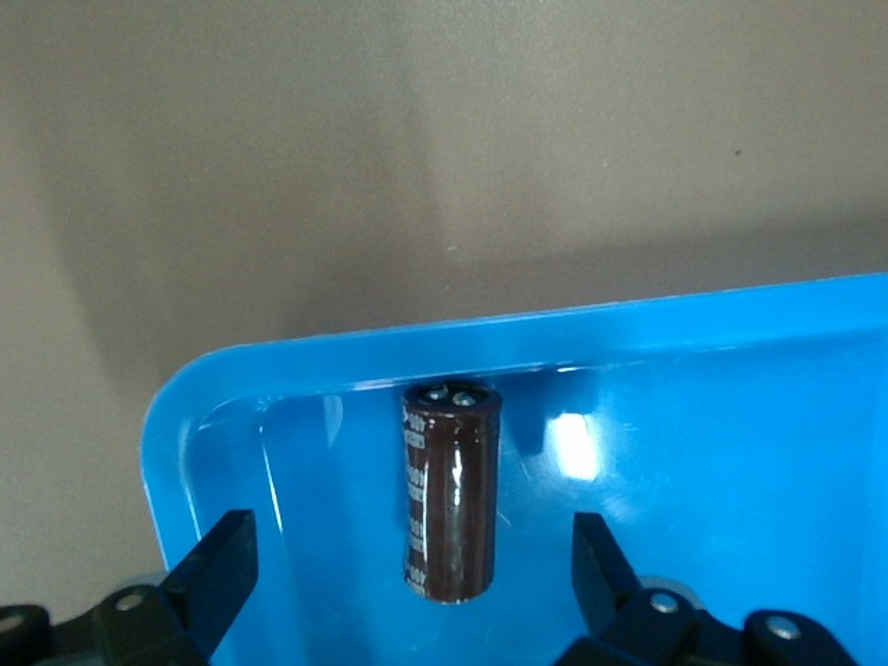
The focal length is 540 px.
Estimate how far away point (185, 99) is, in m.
0.158
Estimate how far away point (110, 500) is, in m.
0.189
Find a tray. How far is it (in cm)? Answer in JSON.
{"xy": [777, 416], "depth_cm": 17.6}
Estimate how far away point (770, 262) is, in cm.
16.6
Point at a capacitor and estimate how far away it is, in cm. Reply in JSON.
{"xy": [450, 493], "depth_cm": 15.5}
